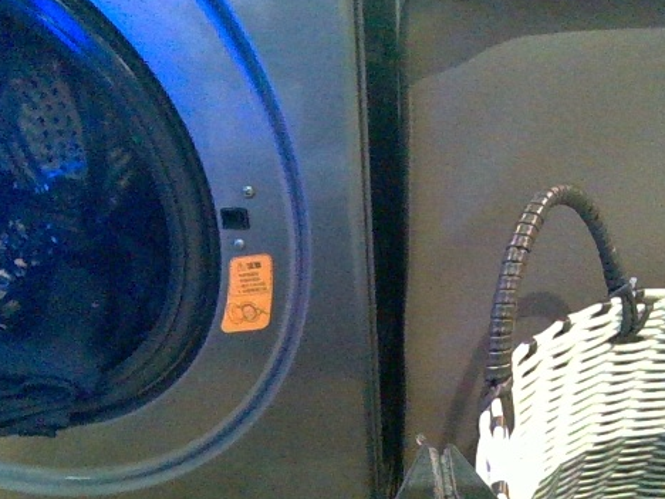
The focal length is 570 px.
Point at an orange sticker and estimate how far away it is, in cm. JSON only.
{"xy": [249, 307], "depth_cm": 42.2}
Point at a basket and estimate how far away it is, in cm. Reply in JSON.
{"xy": [655, 435], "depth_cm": 43.6}
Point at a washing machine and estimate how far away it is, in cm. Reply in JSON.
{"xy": [154, 418], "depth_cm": 49.2}
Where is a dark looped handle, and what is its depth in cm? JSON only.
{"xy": [498, 374], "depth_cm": 26.2}
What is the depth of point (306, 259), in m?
0.394
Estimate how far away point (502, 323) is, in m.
0.265
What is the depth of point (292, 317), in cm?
42.2
